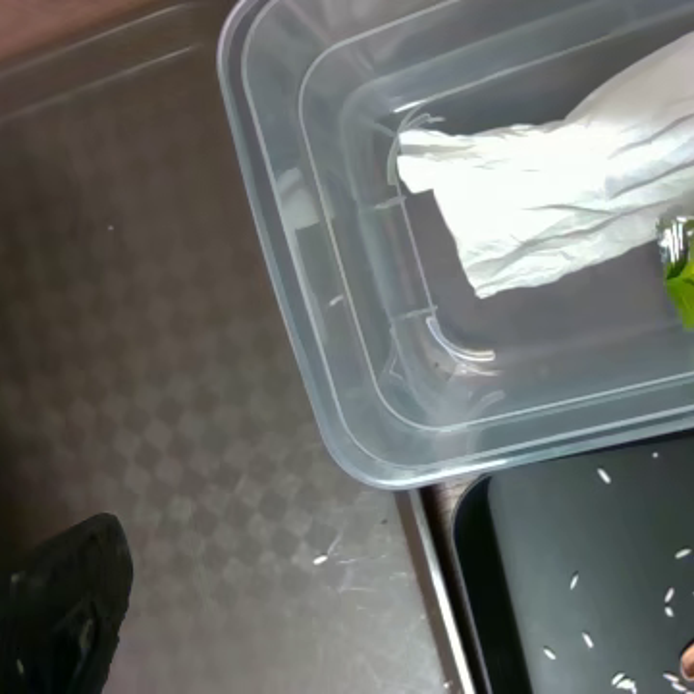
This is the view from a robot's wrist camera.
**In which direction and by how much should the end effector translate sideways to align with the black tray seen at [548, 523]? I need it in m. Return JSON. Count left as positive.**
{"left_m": -0.049}

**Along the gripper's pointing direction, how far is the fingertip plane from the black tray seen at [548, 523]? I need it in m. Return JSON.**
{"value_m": 0.135}

